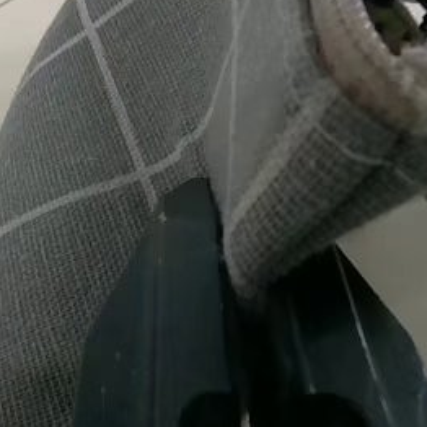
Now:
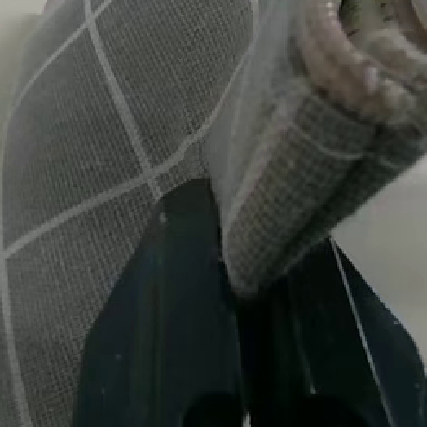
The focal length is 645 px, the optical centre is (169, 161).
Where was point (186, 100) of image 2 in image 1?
moved
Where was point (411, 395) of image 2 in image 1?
on the gripper
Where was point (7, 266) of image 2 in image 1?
moved
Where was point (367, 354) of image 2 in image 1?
on the gripper
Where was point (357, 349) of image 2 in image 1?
on the gripper
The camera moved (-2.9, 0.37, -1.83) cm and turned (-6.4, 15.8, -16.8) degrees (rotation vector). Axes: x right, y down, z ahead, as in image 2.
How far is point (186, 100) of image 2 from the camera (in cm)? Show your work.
Same point in image 1: it moved, so can't triangulate
Estimated depth ≈ 11.3 cm
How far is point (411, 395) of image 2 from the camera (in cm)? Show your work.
Same point in image 1: it moves with the camera, so can't triangulate
Estimated depth ≈ 6.0 cm
